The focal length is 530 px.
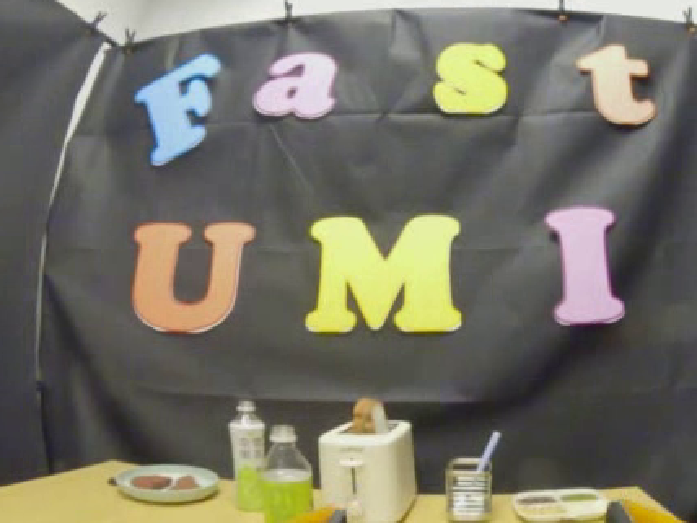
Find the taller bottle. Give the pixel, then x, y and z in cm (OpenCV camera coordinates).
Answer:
[248,453], at (-18.7, 36.5, 83.4)

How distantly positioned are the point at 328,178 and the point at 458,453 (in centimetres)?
77.2

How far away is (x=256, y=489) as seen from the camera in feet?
2.675

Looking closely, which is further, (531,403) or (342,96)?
(342,96)

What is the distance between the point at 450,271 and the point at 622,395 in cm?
48.1

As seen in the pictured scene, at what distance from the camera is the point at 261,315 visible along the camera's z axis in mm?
1178

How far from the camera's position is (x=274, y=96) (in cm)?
135.5

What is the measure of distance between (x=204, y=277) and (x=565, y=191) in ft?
2.860

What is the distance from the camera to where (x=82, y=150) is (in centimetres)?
141.1

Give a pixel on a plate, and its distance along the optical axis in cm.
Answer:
(165, 483), 90.0 cm

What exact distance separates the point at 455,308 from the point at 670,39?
40.85 inches

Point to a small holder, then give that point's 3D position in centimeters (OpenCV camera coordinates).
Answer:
[471,491], at (18.2, 42.6, 75.7)

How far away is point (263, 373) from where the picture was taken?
3.720ft

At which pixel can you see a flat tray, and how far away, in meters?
(562, 505), 0.692 meters

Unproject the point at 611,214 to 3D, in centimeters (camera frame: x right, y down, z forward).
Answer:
(56.7, -12.8, 104.3)

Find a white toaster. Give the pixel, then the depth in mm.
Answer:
[368, 468], 757 mm

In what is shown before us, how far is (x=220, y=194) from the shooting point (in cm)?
129.6

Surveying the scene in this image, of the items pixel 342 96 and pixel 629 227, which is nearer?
pixel 629 227

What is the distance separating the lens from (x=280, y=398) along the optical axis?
110.9cm

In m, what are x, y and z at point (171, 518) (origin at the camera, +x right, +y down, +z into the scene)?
(-0.324, 0.467, 0.737)

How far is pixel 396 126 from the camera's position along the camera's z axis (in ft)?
4.095

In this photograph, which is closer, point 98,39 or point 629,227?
point 629,227
